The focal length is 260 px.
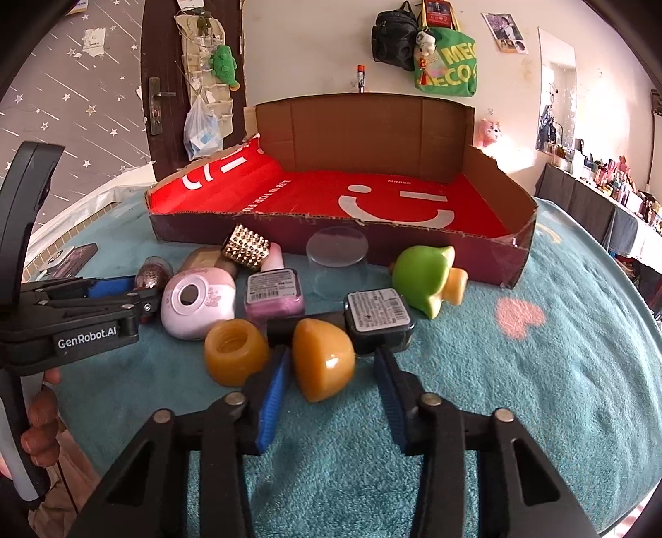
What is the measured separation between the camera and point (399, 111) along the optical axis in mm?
304

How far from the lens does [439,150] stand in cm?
32.4

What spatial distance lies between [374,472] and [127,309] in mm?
134

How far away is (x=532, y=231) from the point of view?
0.126 metres

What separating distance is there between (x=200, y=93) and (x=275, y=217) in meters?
1.173

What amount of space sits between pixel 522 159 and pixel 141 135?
1847 mm

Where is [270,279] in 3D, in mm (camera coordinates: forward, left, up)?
(154, 38, 5)

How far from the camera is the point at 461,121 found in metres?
0.282

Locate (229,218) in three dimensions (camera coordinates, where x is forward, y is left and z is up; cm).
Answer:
(18.6, 8.2, 5.5)

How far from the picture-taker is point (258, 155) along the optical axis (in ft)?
1.279

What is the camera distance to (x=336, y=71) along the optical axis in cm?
100.4

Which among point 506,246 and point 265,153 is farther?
point 265,153

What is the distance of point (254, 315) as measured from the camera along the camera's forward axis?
0.140 meters

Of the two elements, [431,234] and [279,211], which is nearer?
[431,234]

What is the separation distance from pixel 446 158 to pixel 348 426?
38.7cm

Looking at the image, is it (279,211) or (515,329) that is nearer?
(515,329)

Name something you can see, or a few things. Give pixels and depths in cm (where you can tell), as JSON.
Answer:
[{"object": "black bottle", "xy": [379, 317], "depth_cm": 12.7}, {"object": "orange dome", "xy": [325, 360], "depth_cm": 9.6}, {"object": "pink gadget", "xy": [199, 302], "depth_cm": 13.1}, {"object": "orange ring", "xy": [234, 350]}]

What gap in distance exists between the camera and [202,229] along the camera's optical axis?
20.8 centimetres
